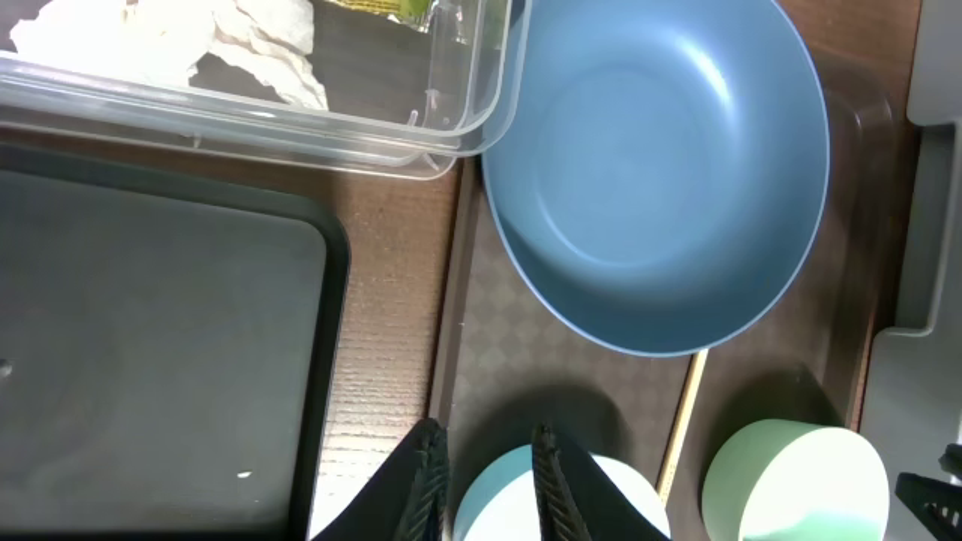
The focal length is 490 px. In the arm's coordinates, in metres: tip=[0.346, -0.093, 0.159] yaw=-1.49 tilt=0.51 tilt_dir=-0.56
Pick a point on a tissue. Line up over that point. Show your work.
Tissue: at (257, 44)
Going straight down, the gripper lands at: (380, 319)
Gap right in the picture ≈ -0.055 m
Gap up in the picture ≈ 0.125 m
Picture right, in the arm's axes = (cos(yaw), sin(yaw)) = (cos(-1.49), sin(-1.49)) = (0.081, -0.997)
Picture up, in the arm's axes = (-sin(yaw), cos(yaw)) = (0.997, 0.081)
Move = gap right × picture right + gap up × picture up = -0.055 × (0.081, -0.997) + 0.125 × (0.997, 0.081) = (0.120, 0.065) m
Goal = tip + move = (0.346, -0.093) + (0.120, 0.065) = (0.466, -0.028) m
Distance to move = √(0.120² + 0.065²) = 0.136 m
Already lined up (within 0.02 m)? 0.136 ≥ 0.02, so no
